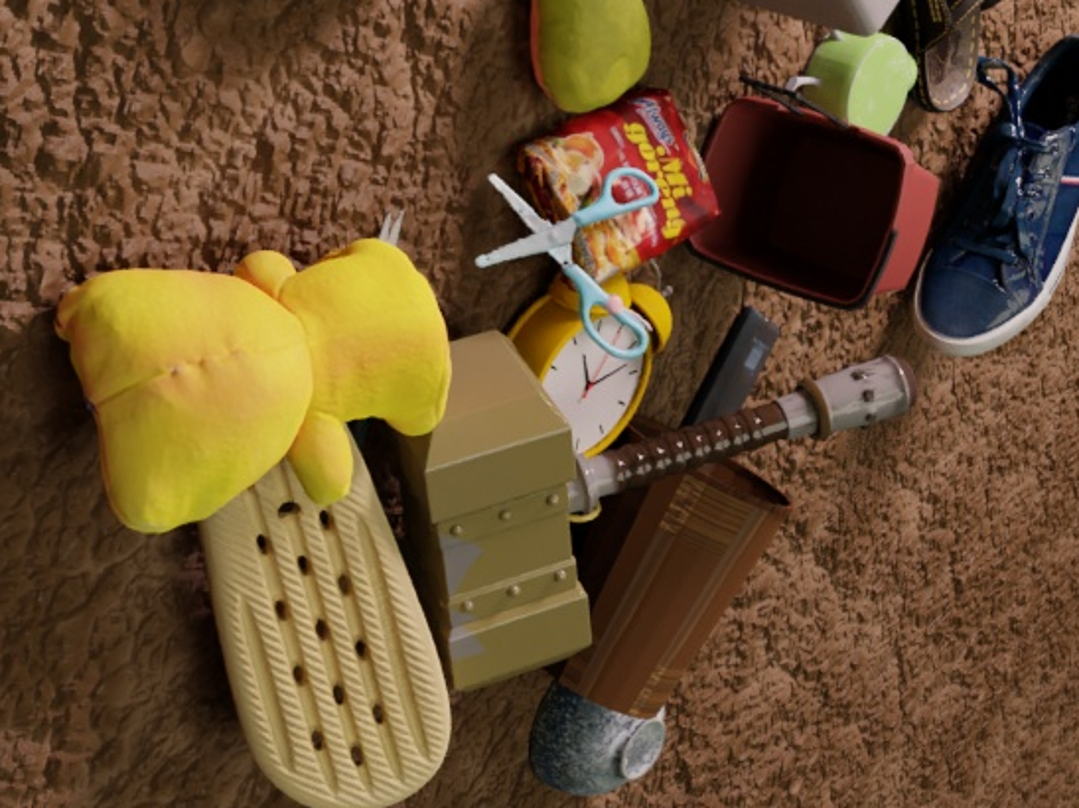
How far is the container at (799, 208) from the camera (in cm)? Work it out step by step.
Endpoints: (703, 154), (923, 252)
Actual size: about 15.9 cm
Size in pixels = sqrt((923 - 703)^2 + (252 - 154)^2) = 241 px
Focal length: about 1810 px
Distance from the camera = focal length * actual size / size in pixels = 1810 * 15.9 / 241 = 119.4 cm
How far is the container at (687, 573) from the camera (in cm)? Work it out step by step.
Endpoints: (733, 459), (580, 695)
Actual size: about 18.9 cm
Size in pixels = sqrt((733 - 580)^2 + (695 - 459)^2) = 281 px
Distance from the camera = focal length * actual size / size in pixels = 1810 * 18.9 / 281 = 121.7 cm
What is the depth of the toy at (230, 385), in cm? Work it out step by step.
Endpoints: (87, 402), (451, 345)
Actual size: about 18.2 cm
Size in pixels = sqrt((451 - 87)^2 + (402 - 345)^2) = 368 px
Distance from the camera = focal length * actual size / size in pixels = 1810 * 18.2 / 368 = 89.5 cm
